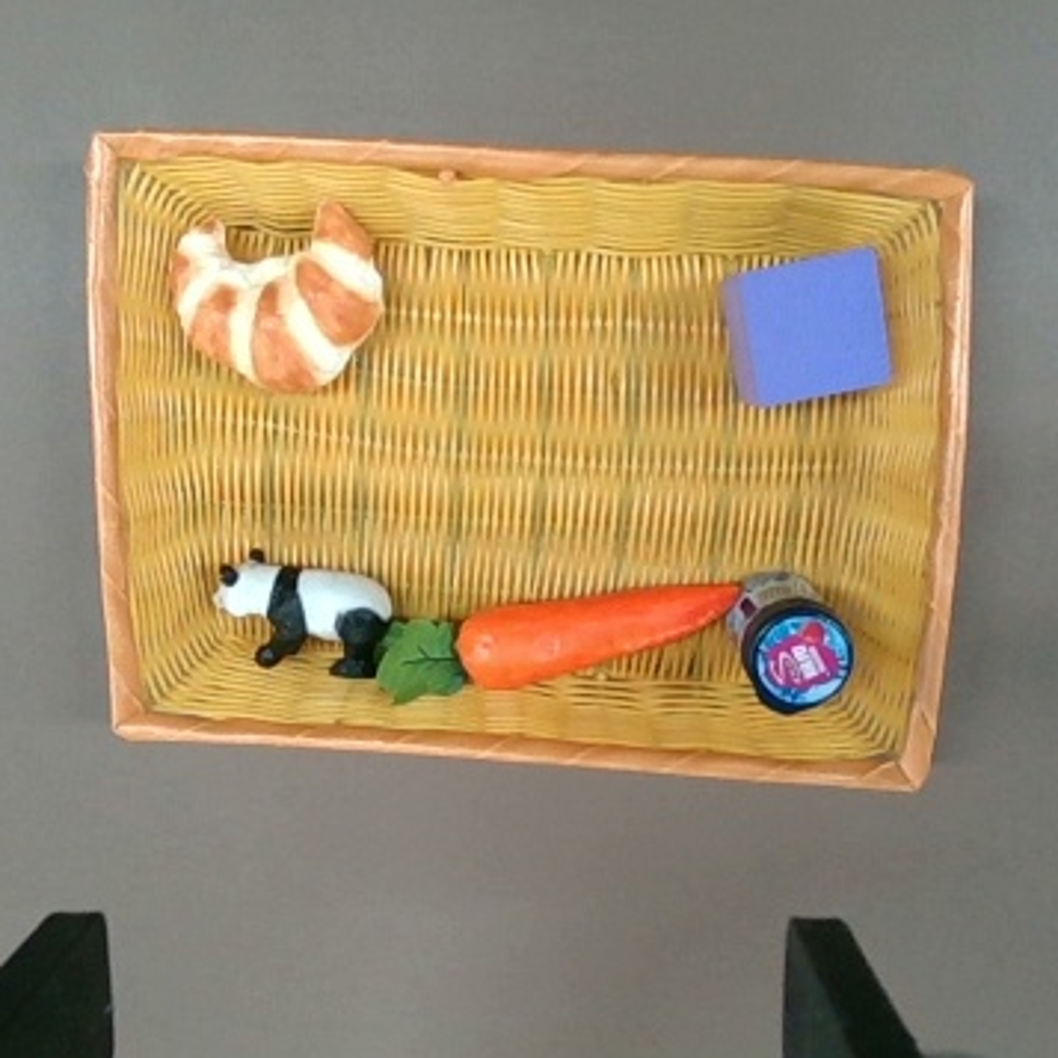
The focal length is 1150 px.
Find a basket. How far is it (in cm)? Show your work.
Location: (540, 434)
Edges: (94, 438), (959, 480)
Size in pixels = √((959 − 94)² + (480 − 438)²) = 866 px
Physical size ≈ 39.8 cm
Distance from the camera = focal length × physical size ÷ size in pixels = 1150 × 39.8 ÷ 866 = 52.9 cm
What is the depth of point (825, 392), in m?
0.512
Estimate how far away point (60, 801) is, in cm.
63.0
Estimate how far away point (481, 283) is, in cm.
57.0
